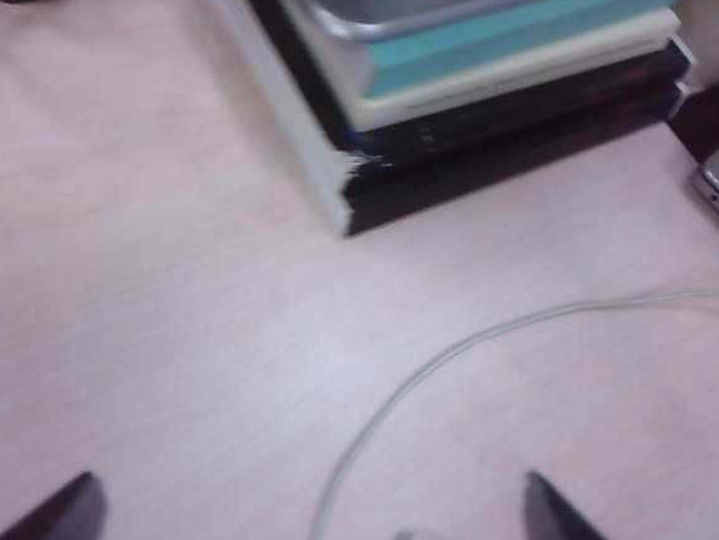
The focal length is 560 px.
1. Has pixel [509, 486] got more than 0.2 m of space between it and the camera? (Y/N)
Y
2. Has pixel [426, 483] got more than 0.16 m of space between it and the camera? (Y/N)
Y
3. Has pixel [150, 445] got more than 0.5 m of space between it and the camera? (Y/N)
N
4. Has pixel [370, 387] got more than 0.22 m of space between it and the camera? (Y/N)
Y
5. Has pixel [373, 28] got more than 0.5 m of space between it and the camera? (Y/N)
N
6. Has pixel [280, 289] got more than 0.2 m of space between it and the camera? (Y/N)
Y
